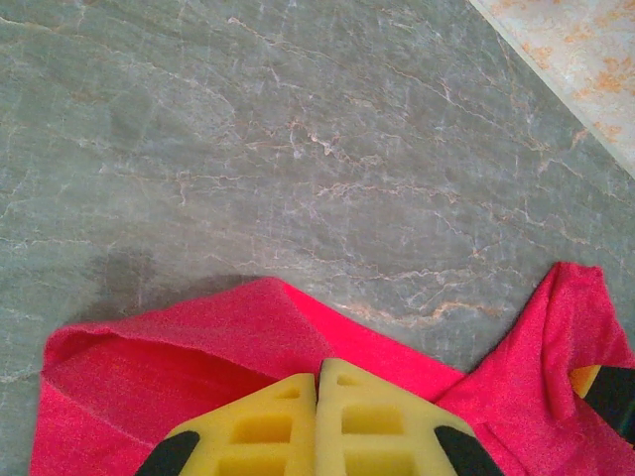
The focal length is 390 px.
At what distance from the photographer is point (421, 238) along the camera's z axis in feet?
1.058

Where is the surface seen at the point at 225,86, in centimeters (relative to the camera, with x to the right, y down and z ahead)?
(-5.8, -10.2, 26.0)

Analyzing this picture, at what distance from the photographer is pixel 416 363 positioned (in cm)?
30.6

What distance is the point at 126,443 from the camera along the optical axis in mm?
209

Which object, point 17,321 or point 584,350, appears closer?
point 17,321

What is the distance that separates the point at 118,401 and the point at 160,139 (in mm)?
150

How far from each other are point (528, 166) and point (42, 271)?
41.3cm

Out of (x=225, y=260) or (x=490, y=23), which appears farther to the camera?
(x=490, y=23)

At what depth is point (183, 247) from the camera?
0.242 m

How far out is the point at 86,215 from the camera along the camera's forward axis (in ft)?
0.724

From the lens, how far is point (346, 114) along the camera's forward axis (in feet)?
0.982

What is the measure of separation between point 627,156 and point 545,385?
307mm

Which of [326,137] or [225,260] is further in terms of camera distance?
[326,137]

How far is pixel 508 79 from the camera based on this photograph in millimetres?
383

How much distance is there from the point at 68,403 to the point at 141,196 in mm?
118

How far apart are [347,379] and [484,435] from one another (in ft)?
1.006

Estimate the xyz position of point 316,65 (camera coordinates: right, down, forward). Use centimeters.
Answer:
(0.2, -12.9, 29.0)

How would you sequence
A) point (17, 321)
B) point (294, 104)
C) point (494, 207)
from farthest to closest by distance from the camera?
1. point (494, 207)
2. point (294, 104)
3. point (17, 321)

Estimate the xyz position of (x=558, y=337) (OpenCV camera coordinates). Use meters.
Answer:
(0.234, 0.094, 0.368)

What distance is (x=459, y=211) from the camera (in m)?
0.343

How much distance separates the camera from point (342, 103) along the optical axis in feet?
0.978

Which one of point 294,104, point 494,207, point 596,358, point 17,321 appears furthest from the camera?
point 596,358

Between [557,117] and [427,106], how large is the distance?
18.1 cm
